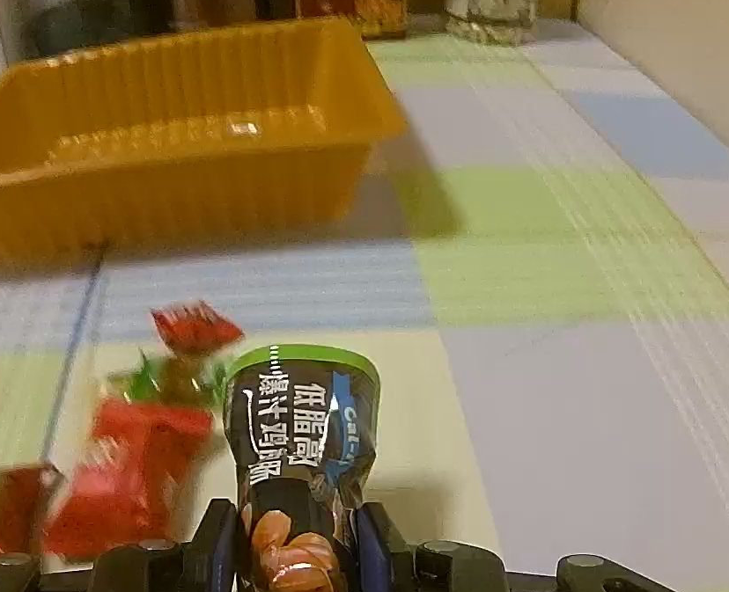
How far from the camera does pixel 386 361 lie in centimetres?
28.5

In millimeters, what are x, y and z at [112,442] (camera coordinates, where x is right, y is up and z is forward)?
(-89, -51, 216)

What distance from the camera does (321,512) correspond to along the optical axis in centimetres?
13.2

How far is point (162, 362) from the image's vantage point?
0.259 metres

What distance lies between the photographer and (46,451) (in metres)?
0.243

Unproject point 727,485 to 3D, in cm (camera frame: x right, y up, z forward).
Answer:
(15.0, -7.2, 23.2)

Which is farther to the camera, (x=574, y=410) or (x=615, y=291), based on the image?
(x=615, y=291)

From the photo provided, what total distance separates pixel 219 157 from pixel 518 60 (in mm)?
391

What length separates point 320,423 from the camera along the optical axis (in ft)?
0.510

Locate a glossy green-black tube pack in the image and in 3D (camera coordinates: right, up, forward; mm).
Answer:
[298, 447], at (-15, -35, 149)

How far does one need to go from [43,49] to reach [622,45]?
0.587 metres

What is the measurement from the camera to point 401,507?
227 mm

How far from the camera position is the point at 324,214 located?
363 millimetres

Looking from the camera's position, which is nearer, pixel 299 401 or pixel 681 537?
pixel 299 401

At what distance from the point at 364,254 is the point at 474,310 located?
6.8 cm

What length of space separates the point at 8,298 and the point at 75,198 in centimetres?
6.7

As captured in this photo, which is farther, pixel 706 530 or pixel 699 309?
pixel 699 309

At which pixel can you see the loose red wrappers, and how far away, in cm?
(129,486), 20.2 cm

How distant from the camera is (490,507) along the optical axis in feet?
0.744
